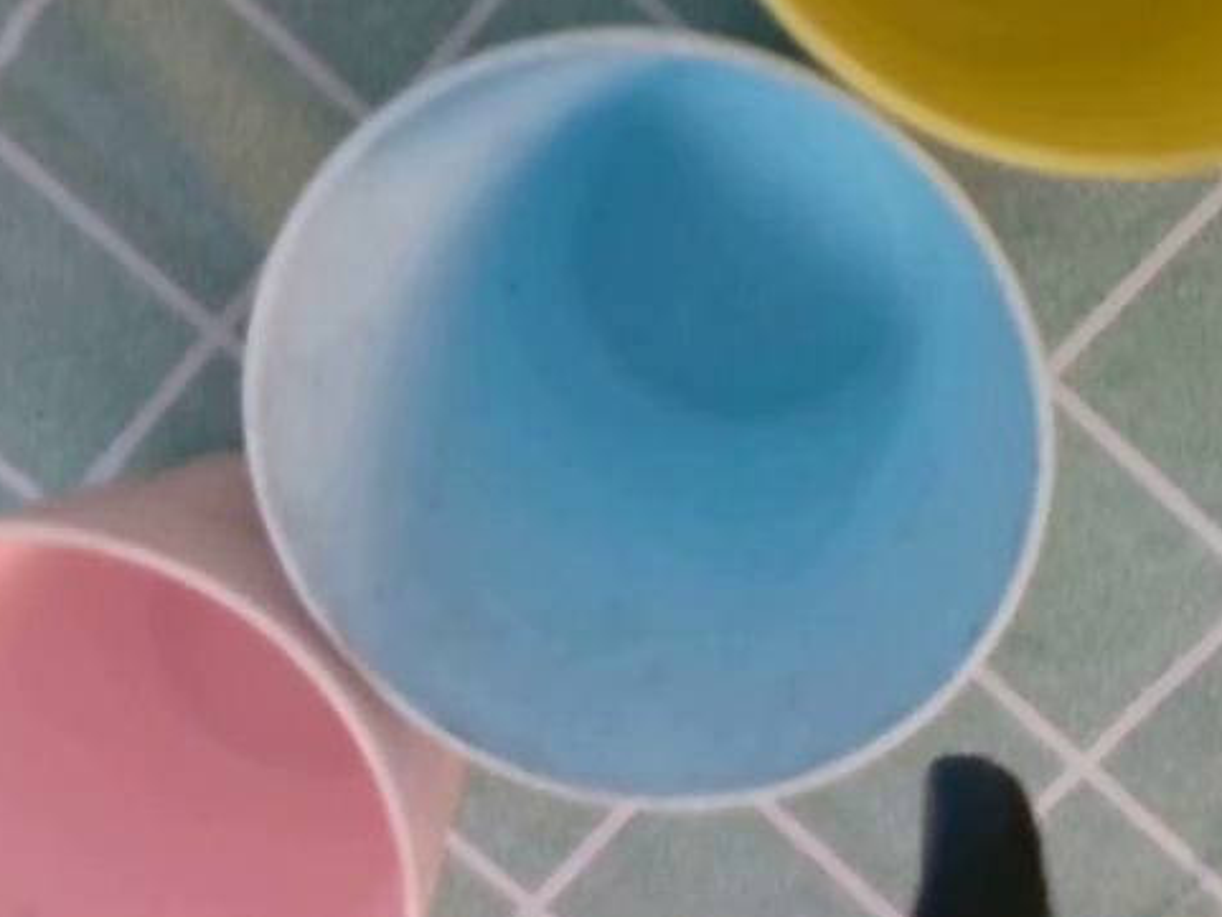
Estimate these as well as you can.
Q1. Width of the light blue cup near x=649, y=407 greater than 2 inches?
A1. Yes

Q2. How far is the light blue cup near x=649, y=407 from me, looking through this camera, in inches? A rough figure will do.
A2. 9 inches

Q3. Tell me how far into the scene the pink cup near x=191, y=821 sits, measured from the camera. [inches] A rough figure will do.
A3. 9 inches

